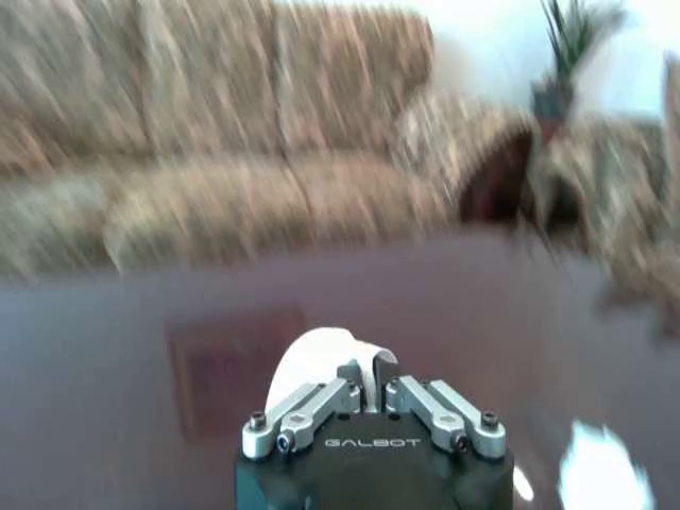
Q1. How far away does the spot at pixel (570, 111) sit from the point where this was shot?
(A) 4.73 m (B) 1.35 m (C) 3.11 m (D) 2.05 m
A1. D

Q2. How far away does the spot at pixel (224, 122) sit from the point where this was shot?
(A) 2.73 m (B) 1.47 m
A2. B

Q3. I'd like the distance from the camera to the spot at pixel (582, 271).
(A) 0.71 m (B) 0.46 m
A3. A

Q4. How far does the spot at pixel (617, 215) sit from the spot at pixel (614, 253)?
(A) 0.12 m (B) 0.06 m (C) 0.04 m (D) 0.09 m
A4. D

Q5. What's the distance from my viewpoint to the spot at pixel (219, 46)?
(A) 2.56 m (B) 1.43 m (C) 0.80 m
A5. B

